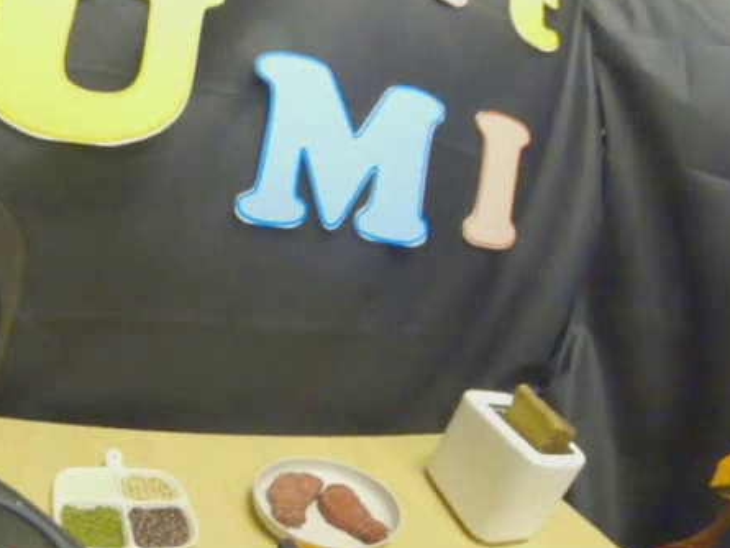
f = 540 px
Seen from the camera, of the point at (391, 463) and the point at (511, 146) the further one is the point at (511, 146).
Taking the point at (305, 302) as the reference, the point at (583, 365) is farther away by twenty-eight centimetres.
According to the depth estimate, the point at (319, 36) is seventy-nine centimetres from the camera.
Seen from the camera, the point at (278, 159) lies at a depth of eighty centimetres.
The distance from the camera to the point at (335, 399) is ninety-nine centimetres.
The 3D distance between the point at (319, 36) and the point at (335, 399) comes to seventy-four centimetres.
